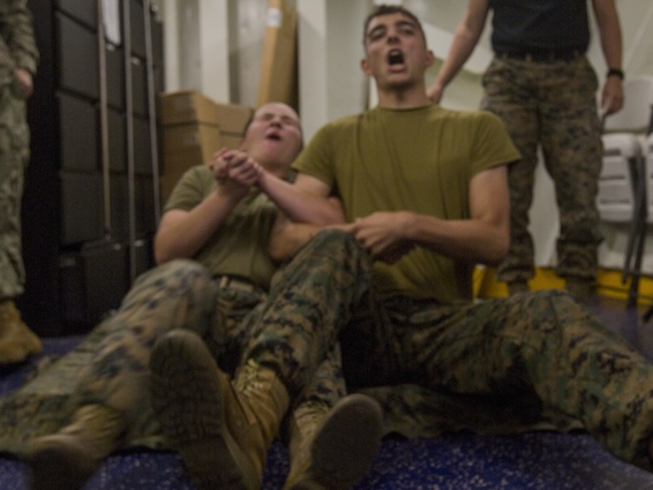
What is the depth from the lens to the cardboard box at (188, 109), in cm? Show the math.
Edges: (159, 109), (216, 109)
Actual size across the line of sight ≈ 35.6 cm
Apparent size = 216 - 159 = 57 px
Focal length ≈ 700 px
Depth = focal length × actual size / apparent size = 700 × 35.6 / 57 = 437.2 cm
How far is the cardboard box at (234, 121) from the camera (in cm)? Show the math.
Edges: (214, 110), (253, 110)
Actual size across the line of sight ≈ 26.4 cm
Apparent size = 253 - 214 = 39 px
Depth = focal length × actual size / apparent size = 700 × 26.4 / 39 = 473.8 cm
